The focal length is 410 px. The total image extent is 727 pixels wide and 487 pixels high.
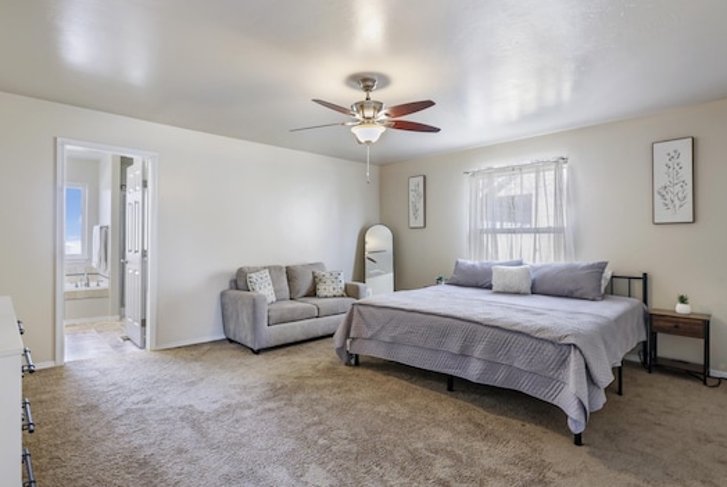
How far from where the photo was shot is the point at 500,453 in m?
2.34

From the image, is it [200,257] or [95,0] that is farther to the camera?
[200,257]

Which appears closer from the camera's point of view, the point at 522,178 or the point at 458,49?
the point at 458,49

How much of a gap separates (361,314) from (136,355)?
7.93ft

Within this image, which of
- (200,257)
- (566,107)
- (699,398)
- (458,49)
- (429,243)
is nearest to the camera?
(458,49)

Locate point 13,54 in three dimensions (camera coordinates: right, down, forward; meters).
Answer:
(-2.39, -1.28, 2.77)

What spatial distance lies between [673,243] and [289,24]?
3924mm

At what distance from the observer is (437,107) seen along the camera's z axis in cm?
382

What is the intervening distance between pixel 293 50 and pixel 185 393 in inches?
106

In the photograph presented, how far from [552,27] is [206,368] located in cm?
384

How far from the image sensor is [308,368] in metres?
3.85

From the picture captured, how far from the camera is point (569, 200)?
4551 millimetres

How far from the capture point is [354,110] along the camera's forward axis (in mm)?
3260

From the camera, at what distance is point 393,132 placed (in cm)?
466

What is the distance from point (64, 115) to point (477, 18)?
12.4 feet

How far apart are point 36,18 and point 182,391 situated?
266 cm

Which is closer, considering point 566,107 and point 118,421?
point 118,421

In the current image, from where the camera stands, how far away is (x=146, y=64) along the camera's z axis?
9.48ft

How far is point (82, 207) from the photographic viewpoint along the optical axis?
6.86m

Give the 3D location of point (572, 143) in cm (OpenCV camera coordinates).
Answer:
(234, -112, 456)

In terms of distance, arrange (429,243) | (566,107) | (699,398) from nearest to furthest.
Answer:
(699,398)
(566,107)
(429,243)

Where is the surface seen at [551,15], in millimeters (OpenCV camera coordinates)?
(1045, -1264, 2264)

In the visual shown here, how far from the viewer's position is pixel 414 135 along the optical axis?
4760 mm
